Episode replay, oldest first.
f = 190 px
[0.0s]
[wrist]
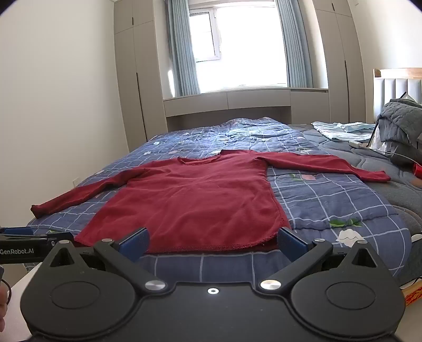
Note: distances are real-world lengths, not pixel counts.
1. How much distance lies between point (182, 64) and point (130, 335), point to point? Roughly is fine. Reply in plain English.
The estimated distance from point (130, 335) to point (182, 64) is 2.7m.
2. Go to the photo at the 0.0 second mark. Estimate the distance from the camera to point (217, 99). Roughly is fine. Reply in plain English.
Relative to the camera, point (217, 99) sits at a depth of 2.0m.
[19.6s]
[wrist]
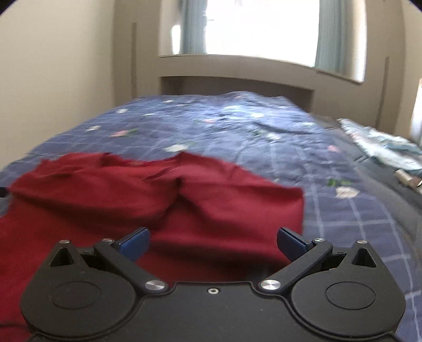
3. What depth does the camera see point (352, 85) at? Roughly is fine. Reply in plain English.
From the lens, point (352, 85) is about 1.3m away.
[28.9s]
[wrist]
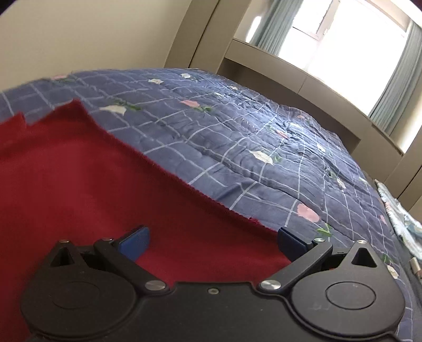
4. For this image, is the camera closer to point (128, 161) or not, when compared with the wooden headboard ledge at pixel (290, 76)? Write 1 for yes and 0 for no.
1
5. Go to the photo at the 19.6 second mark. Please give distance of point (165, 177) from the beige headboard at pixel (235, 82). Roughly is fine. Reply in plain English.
Measured point to point, point (165, 177) and the beige headboard at pixel (235, 82) are 1.7m apart.
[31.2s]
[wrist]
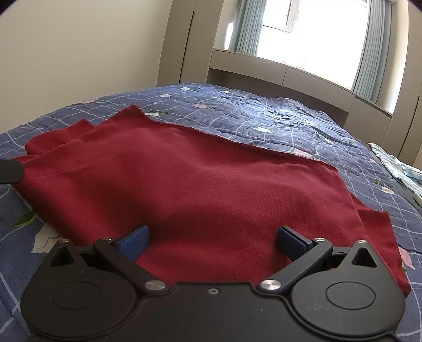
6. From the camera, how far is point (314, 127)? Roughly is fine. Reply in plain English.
The picture puts point (314, 127) at a depth of 0.6m.
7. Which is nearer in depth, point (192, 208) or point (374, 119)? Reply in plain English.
Comparing point (192, 208) and point (374, 119), the smaller distance from the camera belongs to point (192, 208).
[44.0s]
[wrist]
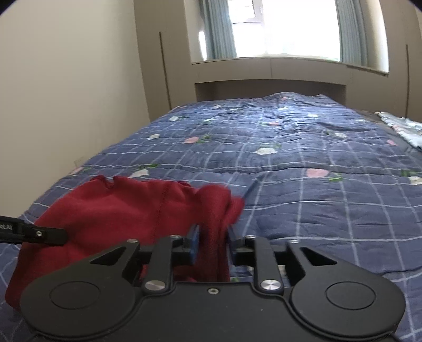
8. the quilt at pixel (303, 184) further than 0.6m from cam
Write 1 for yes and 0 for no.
0
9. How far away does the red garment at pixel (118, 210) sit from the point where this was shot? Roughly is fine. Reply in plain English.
The red garment at pixel (118, 210) sits 0.2m from the camera.
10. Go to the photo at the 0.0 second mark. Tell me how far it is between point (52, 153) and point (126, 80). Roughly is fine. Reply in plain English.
A string stretched from point (52, 153) to point (126, 80) would measure 1.3m.
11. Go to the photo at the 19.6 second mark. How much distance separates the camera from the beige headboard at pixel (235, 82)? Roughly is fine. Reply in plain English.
The distance from the camera to the beige headboard at pixel (235, 82) is 1.6m.
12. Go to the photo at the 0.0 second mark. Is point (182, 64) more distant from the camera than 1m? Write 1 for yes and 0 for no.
1
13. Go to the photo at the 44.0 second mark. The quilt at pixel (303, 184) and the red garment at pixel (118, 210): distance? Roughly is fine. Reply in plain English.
Straight-line distance, the quilt at pixel (303, 184) to the red garment at pixel (118, 210): 0.3m.
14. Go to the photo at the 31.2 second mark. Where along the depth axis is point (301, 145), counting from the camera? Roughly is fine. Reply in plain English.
Relative to the camera, point (301, 145) sits at a depth of 0.4m.
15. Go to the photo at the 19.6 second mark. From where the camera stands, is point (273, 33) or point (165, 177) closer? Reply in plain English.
From the camera's viewpoint, the closer of point (273, 33) and point (165, 177) is point (165, 177).
